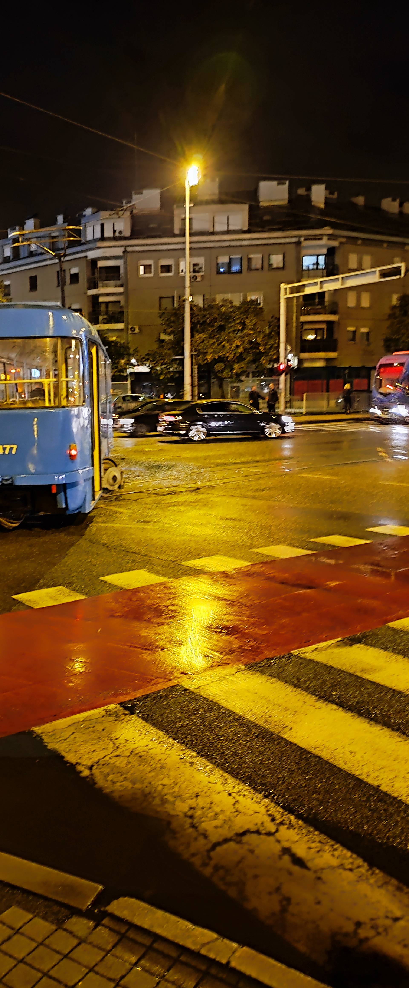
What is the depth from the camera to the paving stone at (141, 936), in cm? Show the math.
Edge pixels: (128, 930), (151, 942)
True size across the line of sight ≈ 9.4 cm
Size in pixels = sqrt((151 - 128)^2 + (942 - 930)^2) = 26 px
Focal length ≈ 770 px
Distance from the camera = focal length * true size / size in pixels = 770 * 9.4 / 26 = 278.4 cm
